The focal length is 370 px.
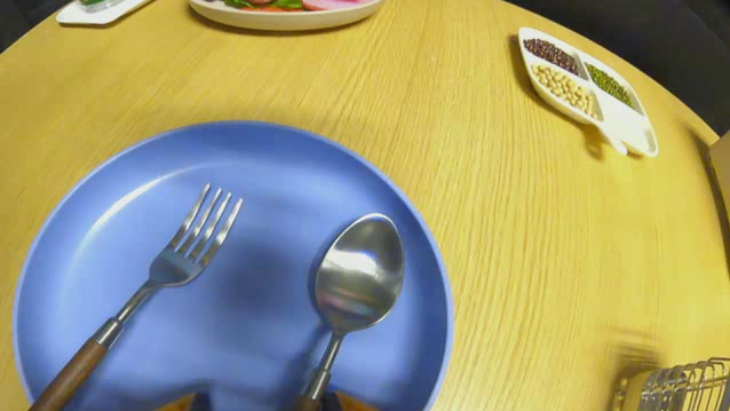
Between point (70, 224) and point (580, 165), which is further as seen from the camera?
point (580, 165)

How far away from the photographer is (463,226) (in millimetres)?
207

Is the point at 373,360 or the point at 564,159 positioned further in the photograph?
the point at 564,159

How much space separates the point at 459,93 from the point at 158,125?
0.22m

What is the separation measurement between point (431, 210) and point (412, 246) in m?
0.04

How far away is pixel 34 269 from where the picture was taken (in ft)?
0.41

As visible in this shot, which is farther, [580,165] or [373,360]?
[580,165]

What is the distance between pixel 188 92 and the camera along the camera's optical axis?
238 millimetres

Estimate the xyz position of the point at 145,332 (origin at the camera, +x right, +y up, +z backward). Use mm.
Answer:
(-98, -65, -139)

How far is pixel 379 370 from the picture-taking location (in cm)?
14.9

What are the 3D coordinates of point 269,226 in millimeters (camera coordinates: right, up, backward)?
(-47, -11, -180)

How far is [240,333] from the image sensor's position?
150 millimetres

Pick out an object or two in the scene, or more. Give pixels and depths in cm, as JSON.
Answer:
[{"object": "blue plate", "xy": [105, 289], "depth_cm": 14.5}, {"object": "round wooden table", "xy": [449, 128], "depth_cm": 24.8}, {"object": "spoon", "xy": [335, 309], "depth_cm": 15.7}]

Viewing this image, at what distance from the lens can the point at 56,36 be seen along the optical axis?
288 millimetres

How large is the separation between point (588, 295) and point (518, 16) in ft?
1.38

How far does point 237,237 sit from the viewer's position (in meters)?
0.17

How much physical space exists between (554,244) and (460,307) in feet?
0.27

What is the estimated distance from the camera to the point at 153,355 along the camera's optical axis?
5.30 inches
